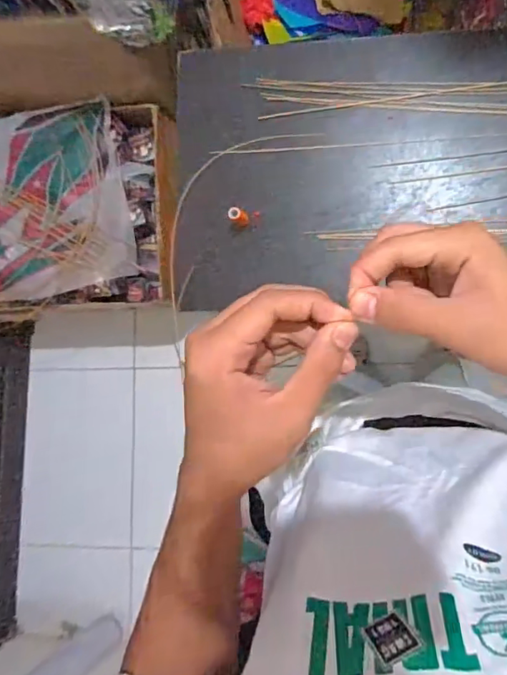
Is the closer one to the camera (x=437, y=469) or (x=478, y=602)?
(x=478, y=602)

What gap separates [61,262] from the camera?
1.057 metres

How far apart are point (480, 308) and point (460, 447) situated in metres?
0.150

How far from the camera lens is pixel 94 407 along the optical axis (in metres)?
1.702

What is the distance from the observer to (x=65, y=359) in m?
1.690

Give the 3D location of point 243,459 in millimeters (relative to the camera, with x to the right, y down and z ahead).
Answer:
(-3, 63, 287)

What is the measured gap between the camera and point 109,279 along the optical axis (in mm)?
1078

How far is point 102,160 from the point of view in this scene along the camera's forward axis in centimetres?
104.7

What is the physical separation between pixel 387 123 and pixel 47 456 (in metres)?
1.407

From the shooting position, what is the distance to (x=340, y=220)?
685 mm

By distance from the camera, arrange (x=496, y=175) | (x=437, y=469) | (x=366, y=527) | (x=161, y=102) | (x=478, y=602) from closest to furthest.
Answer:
1. (x=478, y=602)
2. (x=366, y=527)
3. (x=437, y=469)
4. (x=496, y=175)
5. (x=161, y=102)

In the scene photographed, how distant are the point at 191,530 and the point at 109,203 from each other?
2.887 ft

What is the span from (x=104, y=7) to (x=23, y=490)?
54.07 inches

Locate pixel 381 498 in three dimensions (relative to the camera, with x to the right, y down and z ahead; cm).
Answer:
(8.5, 10.1, 33.7)

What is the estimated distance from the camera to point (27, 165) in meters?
1.055

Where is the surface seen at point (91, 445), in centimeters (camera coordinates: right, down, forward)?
(-48.9, 31.0, 168.8)

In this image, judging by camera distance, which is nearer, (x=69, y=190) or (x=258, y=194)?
(x=258, y=194)

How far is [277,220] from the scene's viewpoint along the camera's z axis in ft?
2.284

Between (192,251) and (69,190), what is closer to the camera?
(192,251)

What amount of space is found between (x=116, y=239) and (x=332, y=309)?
883mm

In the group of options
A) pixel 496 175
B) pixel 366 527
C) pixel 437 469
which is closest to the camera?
pixel 366 527

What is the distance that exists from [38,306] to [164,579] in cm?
89.7

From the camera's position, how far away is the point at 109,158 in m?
1.049
